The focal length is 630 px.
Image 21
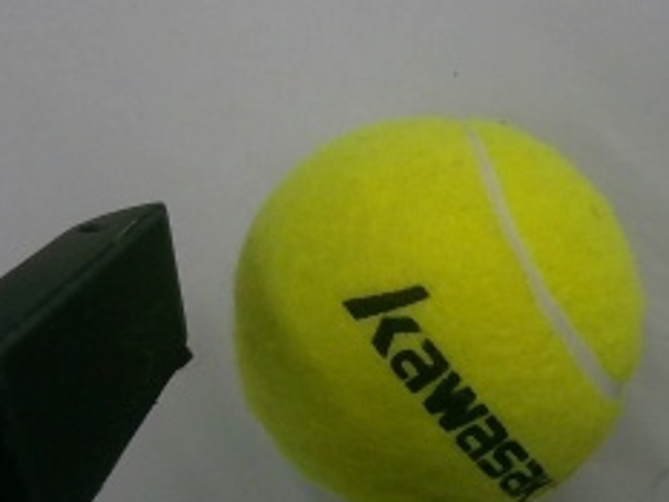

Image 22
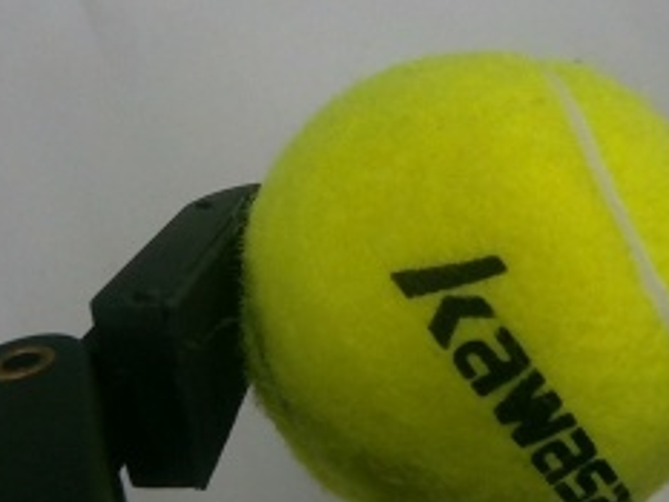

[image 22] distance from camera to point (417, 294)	2.5 inches
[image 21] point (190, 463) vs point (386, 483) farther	point (190, 463)
